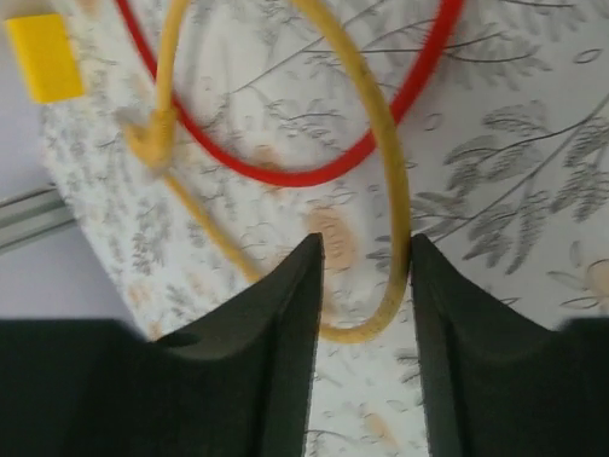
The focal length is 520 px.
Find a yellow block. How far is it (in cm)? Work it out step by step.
Position in the image: (41, 48)
Opposite edges: (31, 16), (58, 101)
Apparent size = sqrt((58 - 31)**2 + (101 - 16)**2) = 89 px
Physical size ~ 5.1 cm
Distance = focal length * physical size / apparent size = 520 * 5.1 / 89 = 29.8 cm
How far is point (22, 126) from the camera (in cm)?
39.4
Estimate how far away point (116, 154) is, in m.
0.32
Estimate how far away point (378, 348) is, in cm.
20.3
